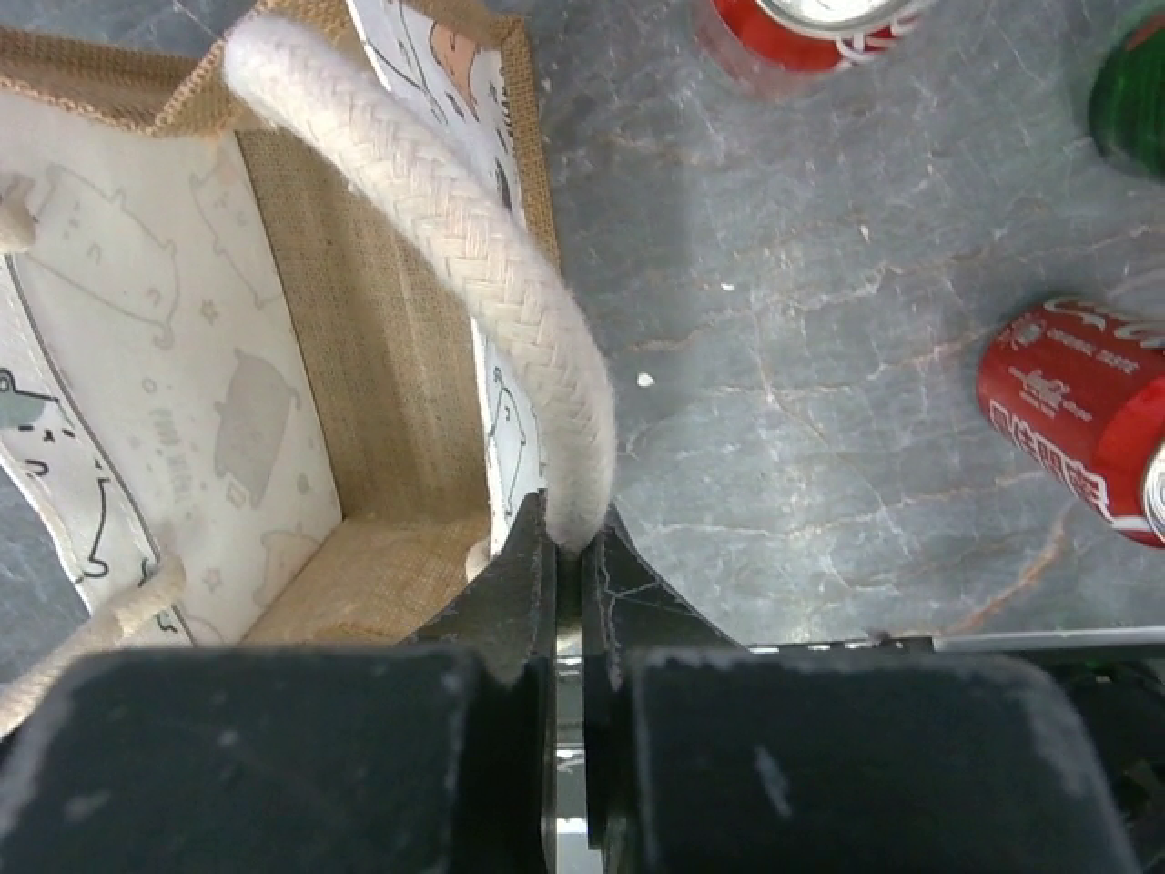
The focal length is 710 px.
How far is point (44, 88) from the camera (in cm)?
16.9
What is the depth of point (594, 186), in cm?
29.9
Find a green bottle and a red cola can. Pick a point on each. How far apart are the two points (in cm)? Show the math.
Green bottle: at (1125, 104), depth: about 25.0 cm
Red cola can: at (1074, 374), depth: about 23.9 cm
Offset in the image plane: about 10.0 cm
Depth offset = 25.0 - 23.9 = 1.1 cm
Total distance = sqrt(offset in the image plane^2 + depth offset^2) = sqrt(10.0^2 + 1.1^2) = 10.1 cm
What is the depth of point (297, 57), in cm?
7.9
